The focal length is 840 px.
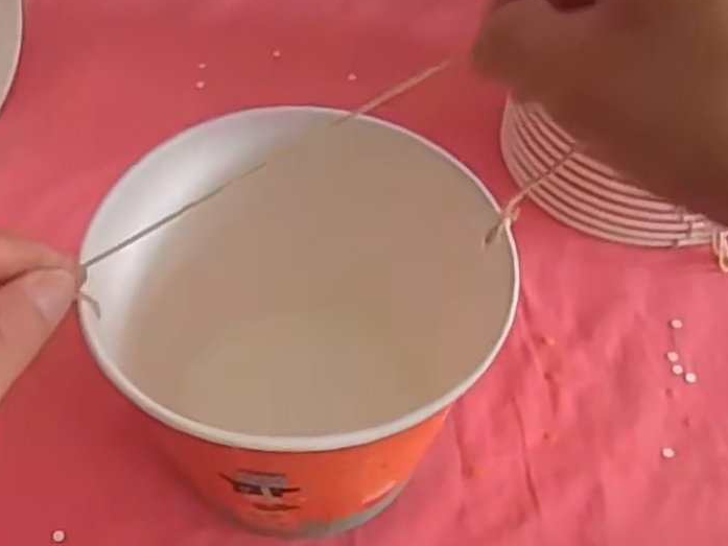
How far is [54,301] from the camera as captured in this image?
288mm

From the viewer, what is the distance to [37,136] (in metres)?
0.540

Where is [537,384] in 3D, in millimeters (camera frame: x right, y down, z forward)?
(89, 60, 448)

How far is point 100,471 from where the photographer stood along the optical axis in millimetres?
393

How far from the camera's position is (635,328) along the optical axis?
477 millimetres

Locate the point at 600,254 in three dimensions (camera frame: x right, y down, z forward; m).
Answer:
(0.134, -0.008, 0.507)

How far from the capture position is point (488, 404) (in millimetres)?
439

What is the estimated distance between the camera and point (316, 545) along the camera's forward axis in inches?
15.22

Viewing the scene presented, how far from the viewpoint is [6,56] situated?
541mm

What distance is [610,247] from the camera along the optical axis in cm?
50.9

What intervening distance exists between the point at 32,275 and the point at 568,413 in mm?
279

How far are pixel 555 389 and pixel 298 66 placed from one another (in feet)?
0.956

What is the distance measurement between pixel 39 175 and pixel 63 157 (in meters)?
0.021

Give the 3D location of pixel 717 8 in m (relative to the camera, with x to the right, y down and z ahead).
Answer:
(0.090, -0.067, 0.237)

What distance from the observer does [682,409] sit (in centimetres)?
44.7

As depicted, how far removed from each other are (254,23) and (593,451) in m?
0.386

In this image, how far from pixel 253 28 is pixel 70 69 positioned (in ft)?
0.437
